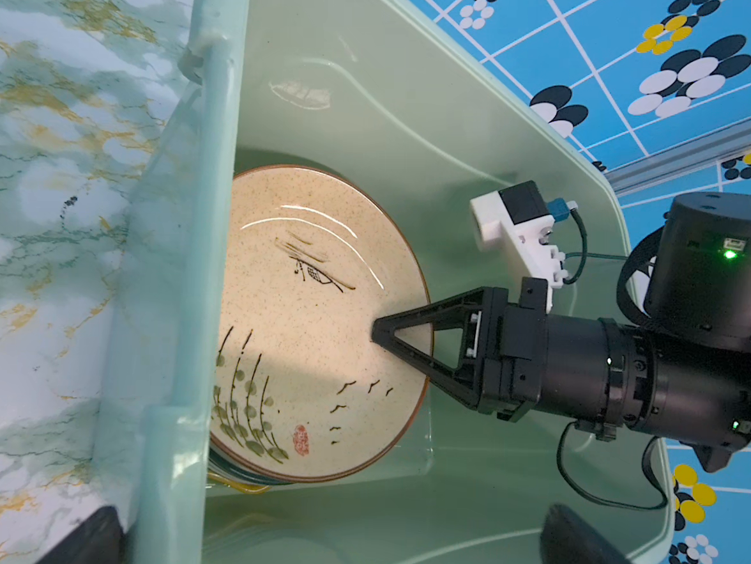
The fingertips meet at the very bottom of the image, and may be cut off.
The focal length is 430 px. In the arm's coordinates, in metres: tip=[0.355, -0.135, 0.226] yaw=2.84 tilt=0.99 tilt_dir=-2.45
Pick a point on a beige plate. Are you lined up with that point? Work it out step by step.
Beige plate: pixel (308, 338)
Going straight down, the gripper lands at: (95, 471)
Gap right in the picture ≈ 0.099 m
Gap up in the picture ≈ 0.073 m
Picture right, in the arm's axes = (cos(yaw), sin(yaw)) = (cos(2.84), sin(2.84)) = (-0.955, 0.297)
Picture up, in the arm's axes = (-sin(yaw), cos(yaw)) = (-0.297, -0.955)
Move = gap right × picture right + gap up × picture up = 0.099 × (-0.955, 0.297) + 0.073 × (-0.297, -0.955) = (-0.116, -0.040) m
Target = tip + move = (0.355, -0.135) + (-0.116, -0.040) = (0.239, -0.175) m
Distance to move = √((-0.116)² + (-0.040)²) = 0.123 m
Lined up (within 0.02 m)? 0.123 ≥ 0.02, so no
